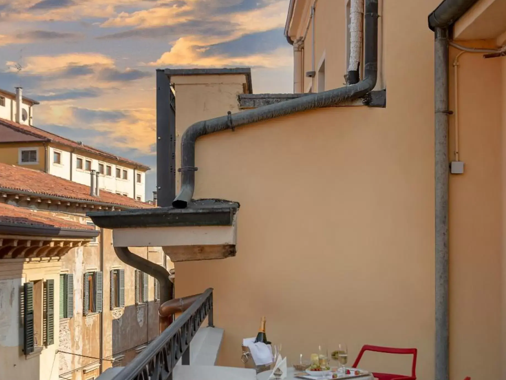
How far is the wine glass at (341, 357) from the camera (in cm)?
520.3
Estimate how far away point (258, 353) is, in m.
5.355
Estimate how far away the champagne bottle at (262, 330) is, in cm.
571.1
